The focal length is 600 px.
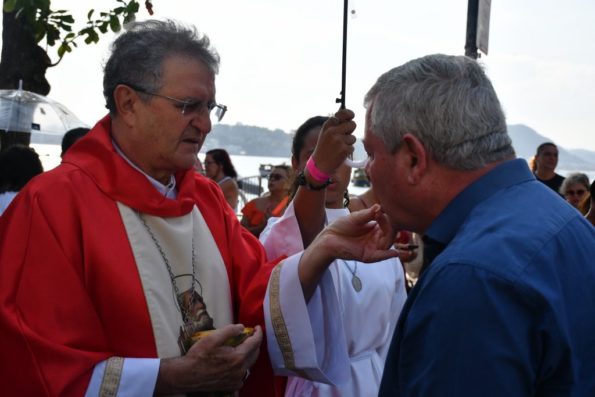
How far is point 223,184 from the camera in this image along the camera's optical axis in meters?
8.41

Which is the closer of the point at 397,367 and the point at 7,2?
the point at 397,367

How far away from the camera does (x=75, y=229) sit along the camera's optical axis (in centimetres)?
220

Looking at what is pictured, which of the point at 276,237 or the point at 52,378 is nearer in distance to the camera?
the point at 52,378

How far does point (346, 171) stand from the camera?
3.56 meters

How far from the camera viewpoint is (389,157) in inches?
71.6

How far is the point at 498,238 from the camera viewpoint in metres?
1.47

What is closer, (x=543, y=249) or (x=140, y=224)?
(x=543, y=249)

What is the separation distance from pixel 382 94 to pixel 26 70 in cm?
526

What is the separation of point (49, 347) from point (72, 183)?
0.63 meters

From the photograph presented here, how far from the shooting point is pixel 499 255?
1.42m

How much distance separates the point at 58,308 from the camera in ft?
6.69

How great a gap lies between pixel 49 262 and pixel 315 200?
1.29m

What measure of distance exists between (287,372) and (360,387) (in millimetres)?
714

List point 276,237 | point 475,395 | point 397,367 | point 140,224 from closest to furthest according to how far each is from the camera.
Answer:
point 475,395 → point 397,367 → point 140,224 → point 276,237

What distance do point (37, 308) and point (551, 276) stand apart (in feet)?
5.28

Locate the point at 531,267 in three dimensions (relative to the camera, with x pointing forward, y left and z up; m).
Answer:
(1.43, -0.56, -0.16)

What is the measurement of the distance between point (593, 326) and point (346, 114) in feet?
4.76

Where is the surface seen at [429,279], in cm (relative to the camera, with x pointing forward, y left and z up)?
(149, -33, -20)

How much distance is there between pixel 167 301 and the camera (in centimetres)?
235

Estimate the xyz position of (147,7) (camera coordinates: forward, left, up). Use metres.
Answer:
(4.66, 1.16, 1.48)

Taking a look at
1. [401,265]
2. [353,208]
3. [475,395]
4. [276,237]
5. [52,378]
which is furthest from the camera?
[353,208]

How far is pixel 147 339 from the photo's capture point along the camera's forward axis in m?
2.26
